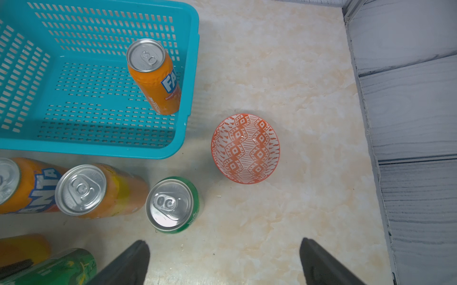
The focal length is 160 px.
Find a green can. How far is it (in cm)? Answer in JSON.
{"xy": [173, 201], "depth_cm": 18.5}
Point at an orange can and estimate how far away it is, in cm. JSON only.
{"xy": [151, 69], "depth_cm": 22.3}
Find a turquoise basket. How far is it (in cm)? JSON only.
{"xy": [75, 106], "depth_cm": 32.2}
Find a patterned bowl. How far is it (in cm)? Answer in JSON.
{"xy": [245, 143], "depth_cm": 31.1}
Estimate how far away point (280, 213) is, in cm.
29.5
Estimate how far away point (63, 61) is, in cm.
34.5
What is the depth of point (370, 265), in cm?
28.2
